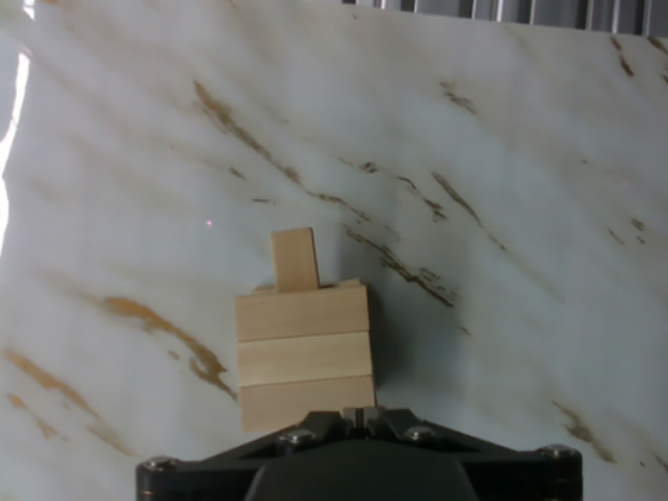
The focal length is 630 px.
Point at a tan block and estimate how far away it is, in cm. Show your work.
Location: (276, 404)
Edge pixels: (241, 410), (375, 398)
Apparent size = √((375 − 241)² + (410 − 398)²) = 135 px
Physical size ≈ 7.4 cm
Depth = focal length × physical size / apparent size = 630 × 7.4 / 135 = 34.5 cm
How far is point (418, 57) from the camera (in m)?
0.425
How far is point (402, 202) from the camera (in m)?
0.424
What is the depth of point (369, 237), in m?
0.423
